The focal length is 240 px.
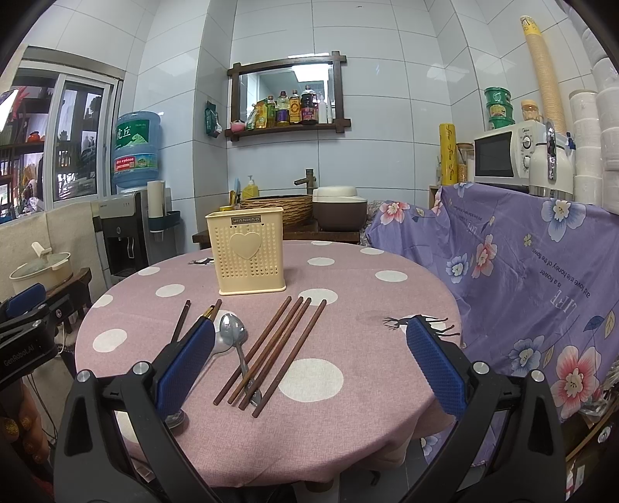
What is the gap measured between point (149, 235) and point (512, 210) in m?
1.453

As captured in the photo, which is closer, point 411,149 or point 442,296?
point 442,296

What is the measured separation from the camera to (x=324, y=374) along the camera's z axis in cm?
23.5

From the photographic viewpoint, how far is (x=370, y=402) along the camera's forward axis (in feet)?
0.625

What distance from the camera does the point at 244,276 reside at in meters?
0.433

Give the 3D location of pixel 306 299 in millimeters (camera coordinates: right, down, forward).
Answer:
(-5, 87, 409)

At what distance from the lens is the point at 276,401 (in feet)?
0.646

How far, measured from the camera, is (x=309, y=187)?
1.325 m

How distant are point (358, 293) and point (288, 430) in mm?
300

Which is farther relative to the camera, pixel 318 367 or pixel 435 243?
pixel 435 243

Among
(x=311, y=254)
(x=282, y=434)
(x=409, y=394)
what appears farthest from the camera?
(x=311, y=254)

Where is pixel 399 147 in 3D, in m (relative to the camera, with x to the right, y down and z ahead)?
(0.542, -0.621, 1.280)

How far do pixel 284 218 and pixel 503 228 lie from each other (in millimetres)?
882

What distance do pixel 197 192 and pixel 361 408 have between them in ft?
3.940

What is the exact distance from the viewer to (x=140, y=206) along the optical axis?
0.853 metres

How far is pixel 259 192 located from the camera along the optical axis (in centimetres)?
143.1

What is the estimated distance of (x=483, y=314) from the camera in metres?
0.617
